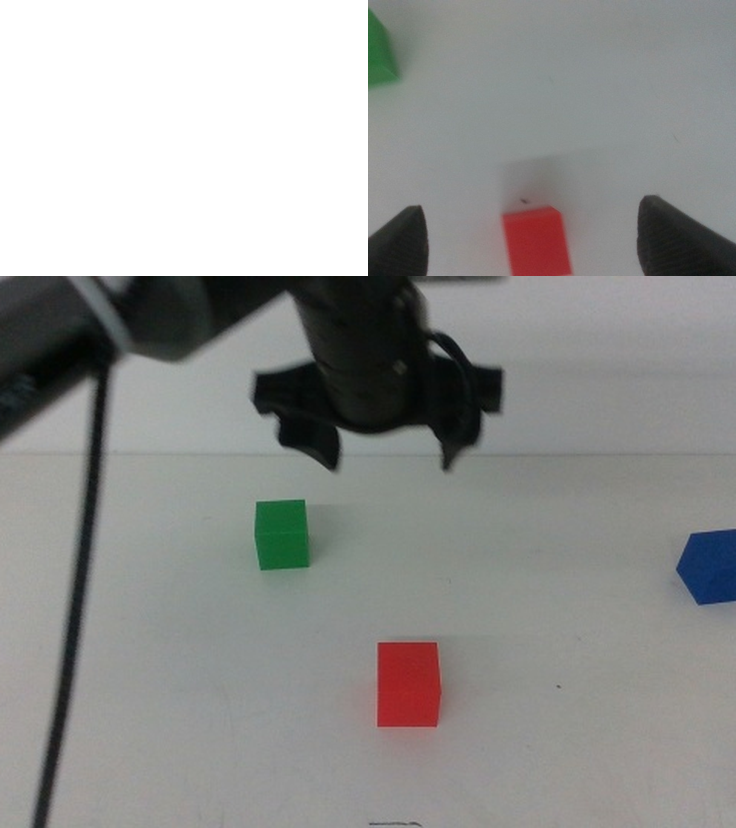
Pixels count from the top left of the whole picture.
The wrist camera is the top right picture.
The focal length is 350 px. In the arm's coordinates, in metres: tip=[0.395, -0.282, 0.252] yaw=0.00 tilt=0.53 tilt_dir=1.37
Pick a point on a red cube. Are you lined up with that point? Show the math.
Red cube: at (538, 242)
Going straight down, the gripper lands at: (509, 200)
Offset right in the image ≈ 0.016 m
Offset up in the image ≈ -0.029 m
Image right, in the arm's axes = (cos(yaw), sin(yaw)) = (cos(0.00), sin(0.00)) = (1.000, 0.000)
Image up, in the arm's axes = (-sin(yaw), cos(yaw)) = (0.000, 1.000)
Move = offset right × image right + offset up × image up = 0.016 × (1.000, 0.000) + (-0.029) × (0.000, 1.000) = (0.016, -0.029) m
Goal = tip + move = (0.395, -0.282) + (0.016, -0.029) = (0.411, -0.311) m
Distance to move = √(0.016² + (-0.029)²) = 0.033 m
Lined up (within 0.02 m)? 0.033 ≥ 0.02, so no
